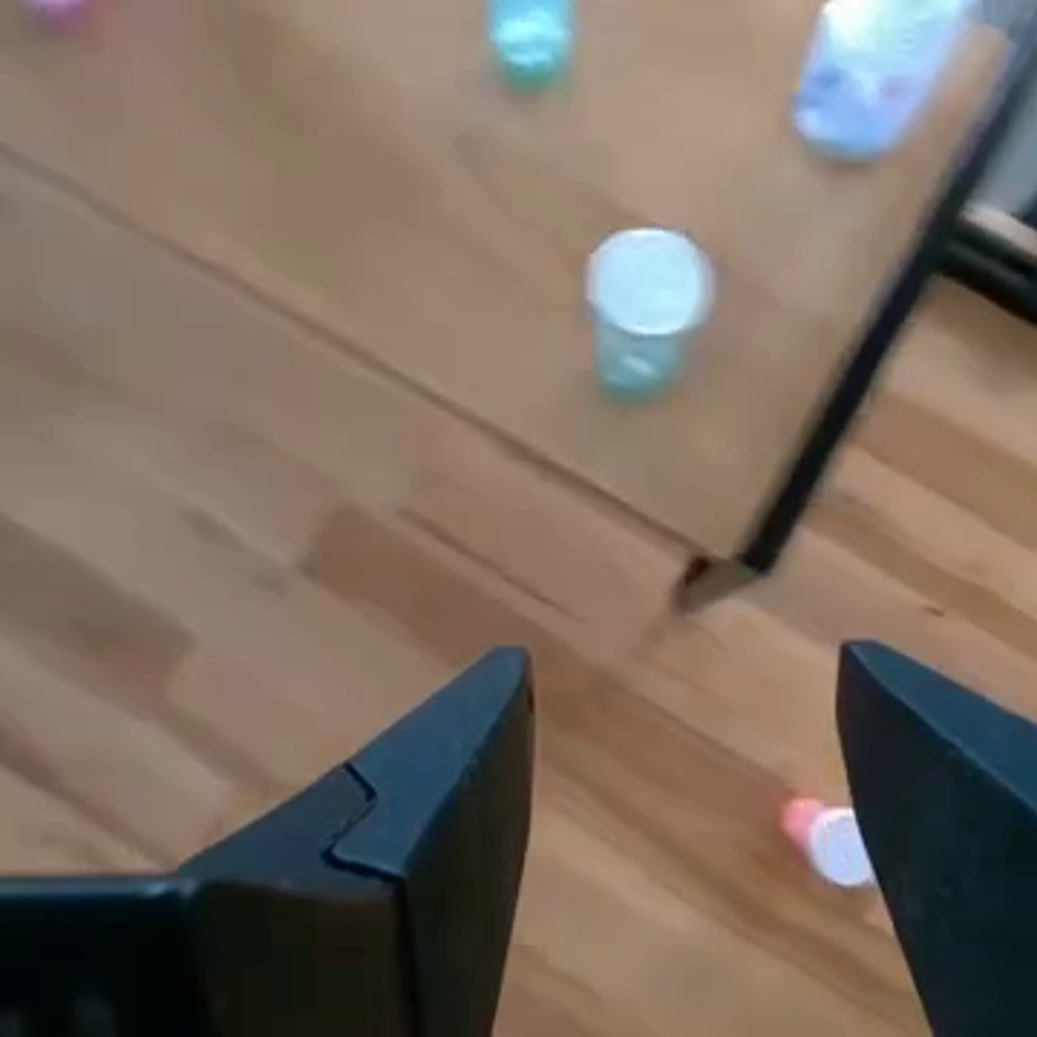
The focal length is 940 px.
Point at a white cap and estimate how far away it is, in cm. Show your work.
Pixel: (646, 269)
Endpoints: (589, 282), (710, 282)
Size in the image = 710 − 589 = 121 px
Physical size ≈ 2.8 cm
Distance from the camera = focal length × physical size ÷ size in the image = 940 × 2.8 ÷ 121 = 21.8 cm
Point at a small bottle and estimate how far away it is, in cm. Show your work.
Pixel: (877, 61)
Endpoints: (809, 48), (929, 89)
Size in the image = √((929 − 809)² + (89 − 48)²) = 127 px
Physical size ≈ 3.6 cm
Distance from the camera = focal length × physical size ÷ size in the image = 940 × 3.6 ÷ 127 = 26.6 cm
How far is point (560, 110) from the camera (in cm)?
29.0
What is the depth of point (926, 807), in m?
0.084
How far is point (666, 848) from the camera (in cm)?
39.8
